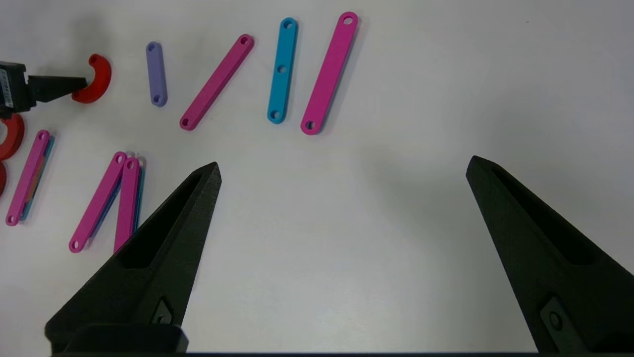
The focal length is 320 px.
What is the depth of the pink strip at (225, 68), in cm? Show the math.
Physical size ≈ 12.8 cm
Endpoints: (184, 128), (250, 35)
Size in the image = √((250 - 184)² + (128 - 35)²) = 114 px
Distance = focal length × physical size / size in the image = 320 × 12.8 / 114 = 35.9 cm
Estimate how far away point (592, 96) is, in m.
0.261
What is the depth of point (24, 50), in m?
0.479
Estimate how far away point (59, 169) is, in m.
0.417
